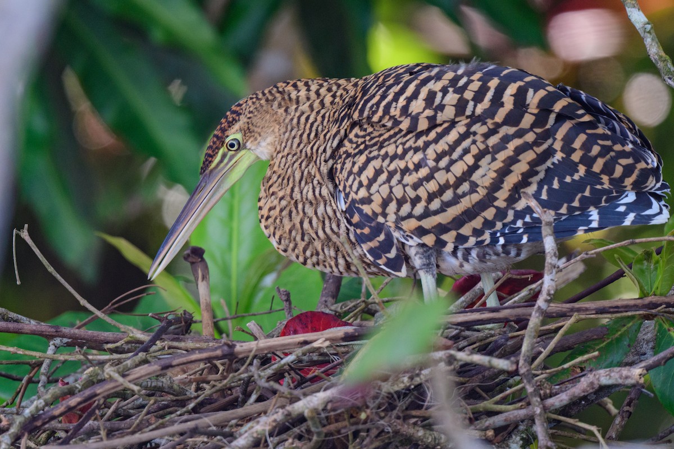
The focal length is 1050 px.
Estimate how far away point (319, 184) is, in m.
0.889
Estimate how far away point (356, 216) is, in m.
0.840
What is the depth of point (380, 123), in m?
0.849
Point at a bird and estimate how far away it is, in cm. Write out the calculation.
Location: (427, 171)
Opposite edges: (201, 175), (657, 163)
Apparent span = √((657 − 201)² + (175 − 163)²) = 456 px
Actual span ≈ 36.0 cm
Depth = focal length × actual span / apparent span = 1050 × 36.0 / 456 = 82.9 cm
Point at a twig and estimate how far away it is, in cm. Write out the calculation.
Location: (570, 394)
Opposite edges: (472, 427), (644, 370)
Apparent span = √((644 − 472)² + (427 − 370)²) = 181 px
Actual span ≈ 11.6 cm
Depth = focal length × actual span / apparent span = 1050 × 11.6 / 181 = 67.3 cm
